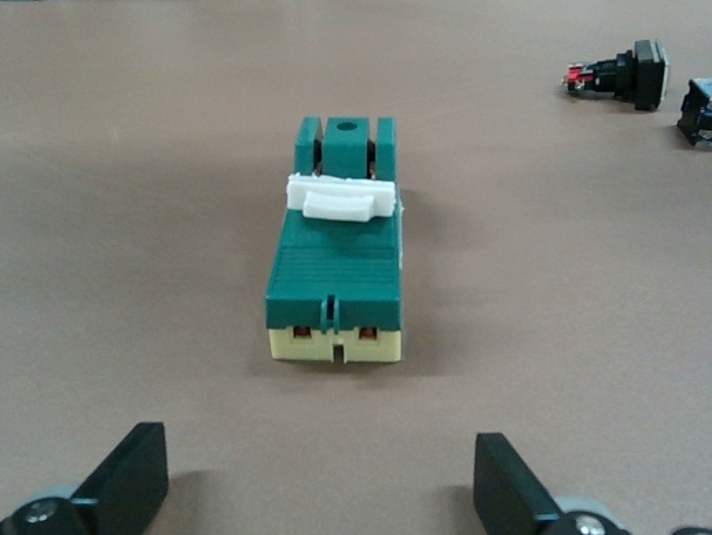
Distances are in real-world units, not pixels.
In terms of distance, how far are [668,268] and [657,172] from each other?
89mm

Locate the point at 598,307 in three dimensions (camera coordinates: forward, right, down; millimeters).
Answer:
(201, 91, 15)

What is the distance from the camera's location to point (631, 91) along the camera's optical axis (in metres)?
0.353

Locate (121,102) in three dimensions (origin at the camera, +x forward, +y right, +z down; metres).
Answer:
(0.384, -0.171, -0.120)

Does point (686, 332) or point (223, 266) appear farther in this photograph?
point (223, 266)

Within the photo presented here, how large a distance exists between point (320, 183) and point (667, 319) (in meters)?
0.136

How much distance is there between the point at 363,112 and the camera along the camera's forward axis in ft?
1.183

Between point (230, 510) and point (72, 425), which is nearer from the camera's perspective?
point (230, 510)

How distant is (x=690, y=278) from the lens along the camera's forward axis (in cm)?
21.3

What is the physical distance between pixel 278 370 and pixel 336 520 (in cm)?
5.5

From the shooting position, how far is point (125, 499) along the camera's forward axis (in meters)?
0.126

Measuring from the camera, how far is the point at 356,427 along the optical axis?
0.162 m

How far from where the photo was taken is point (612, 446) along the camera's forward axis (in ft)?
0.507

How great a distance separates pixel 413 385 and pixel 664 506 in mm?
75

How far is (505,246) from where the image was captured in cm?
23.3

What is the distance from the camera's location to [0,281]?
8.74 inches

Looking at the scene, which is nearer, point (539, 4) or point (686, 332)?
point (686, 332)
